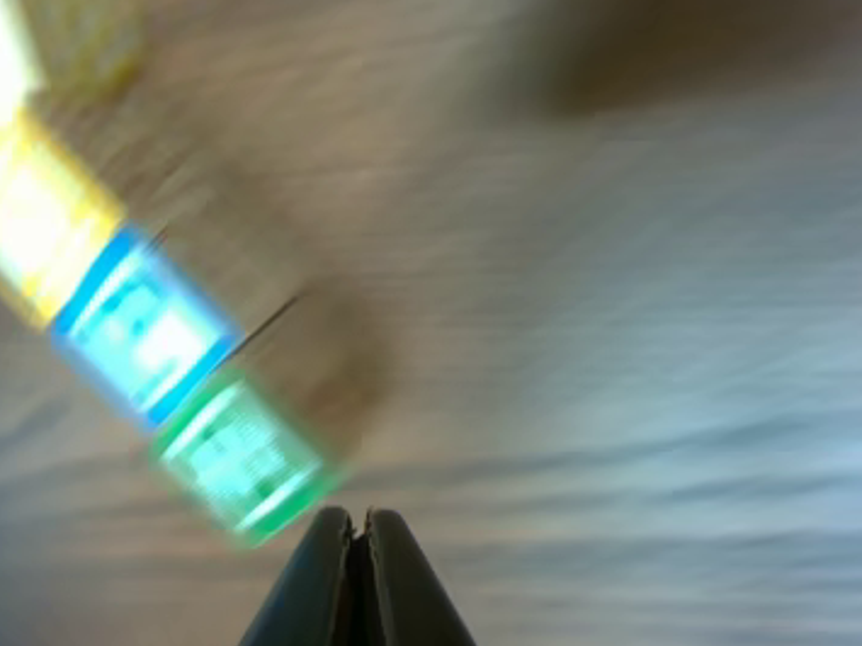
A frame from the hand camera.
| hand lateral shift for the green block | 2.4 centimetres to the left. |
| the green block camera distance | 14.9 centimetres. |
